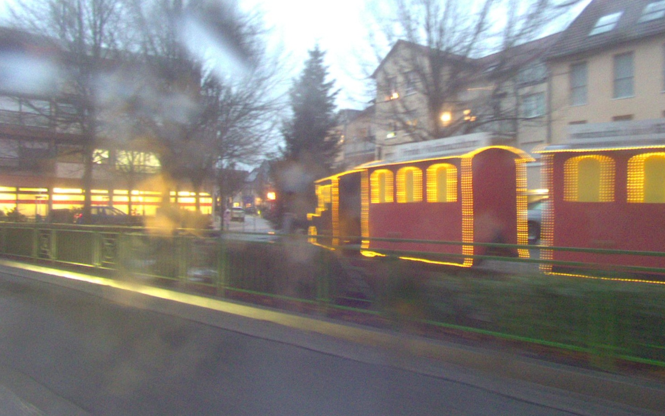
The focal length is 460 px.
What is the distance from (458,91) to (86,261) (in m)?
9.32

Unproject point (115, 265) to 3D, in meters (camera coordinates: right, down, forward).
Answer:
(-4.67, 1.20, 9.84)

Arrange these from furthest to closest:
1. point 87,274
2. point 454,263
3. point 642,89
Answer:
point 642,89
point 87,274
point 454,263

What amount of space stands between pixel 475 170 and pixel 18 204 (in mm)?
34203

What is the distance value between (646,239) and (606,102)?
714 inches

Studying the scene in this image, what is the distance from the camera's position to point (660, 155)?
6422mm

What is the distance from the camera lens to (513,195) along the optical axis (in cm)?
858

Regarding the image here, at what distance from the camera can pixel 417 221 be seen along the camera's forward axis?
889 centimetres

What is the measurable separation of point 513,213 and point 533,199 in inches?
49.7

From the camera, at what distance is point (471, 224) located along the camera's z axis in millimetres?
7870

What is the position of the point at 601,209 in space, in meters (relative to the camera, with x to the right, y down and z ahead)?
(3.97, 0.02, 6.79)

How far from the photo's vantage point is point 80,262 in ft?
32.2

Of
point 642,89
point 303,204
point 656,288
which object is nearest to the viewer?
point 656,288

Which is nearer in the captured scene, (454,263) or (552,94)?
(454,263)

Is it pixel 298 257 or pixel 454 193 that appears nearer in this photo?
pixel 298 257

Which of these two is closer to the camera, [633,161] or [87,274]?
[633,161]

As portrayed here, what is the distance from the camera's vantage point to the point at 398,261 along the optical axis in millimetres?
10776

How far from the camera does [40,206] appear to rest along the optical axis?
2865 cm

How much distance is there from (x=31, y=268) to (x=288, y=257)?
24.4ft

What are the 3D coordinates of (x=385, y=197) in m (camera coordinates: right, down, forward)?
(1.12, -0.22, 9.69)

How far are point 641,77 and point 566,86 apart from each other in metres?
3.32

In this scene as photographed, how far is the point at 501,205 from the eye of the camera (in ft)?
27.6

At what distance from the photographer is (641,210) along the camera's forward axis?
652 centimetres
